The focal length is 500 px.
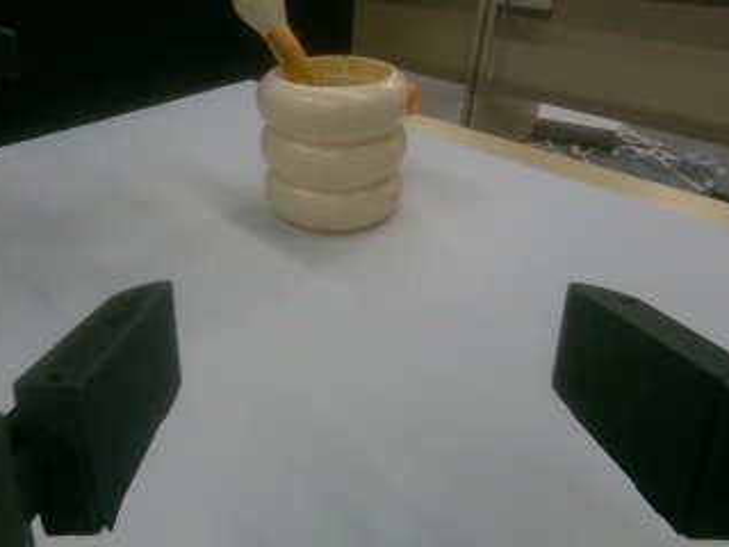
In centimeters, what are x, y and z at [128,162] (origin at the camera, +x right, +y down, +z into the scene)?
(-21.1, -9.9, 42.4)

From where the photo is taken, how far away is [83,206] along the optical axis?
36.2 centimetres

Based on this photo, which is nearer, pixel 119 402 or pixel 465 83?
pixel 119 402

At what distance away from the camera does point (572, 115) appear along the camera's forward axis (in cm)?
222.0

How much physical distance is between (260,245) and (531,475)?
21.4 cm

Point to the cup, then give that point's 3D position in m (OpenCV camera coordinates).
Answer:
[333, 142], at (-0.020, -0.081, 0.307)

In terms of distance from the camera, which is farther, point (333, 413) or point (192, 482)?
point (333, 413)

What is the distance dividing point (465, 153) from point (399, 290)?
220 millimetres

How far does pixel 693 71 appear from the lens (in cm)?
143.8

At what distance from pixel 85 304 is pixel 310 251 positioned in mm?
142

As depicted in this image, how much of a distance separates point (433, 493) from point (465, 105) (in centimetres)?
174.0

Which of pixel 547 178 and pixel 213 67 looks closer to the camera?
pixel 547 178

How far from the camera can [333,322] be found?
27.8cm

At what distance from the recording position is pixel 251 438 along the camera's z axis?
215 millimetres

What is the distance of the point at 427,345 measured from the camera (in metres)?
0.268

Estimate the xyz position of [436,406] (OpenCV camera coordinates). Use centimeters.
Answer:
(3.3, 6.2, 23.6)

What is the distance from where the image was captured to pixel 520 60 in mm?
1617

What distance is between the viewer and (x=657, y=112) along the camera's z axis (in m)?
1.538
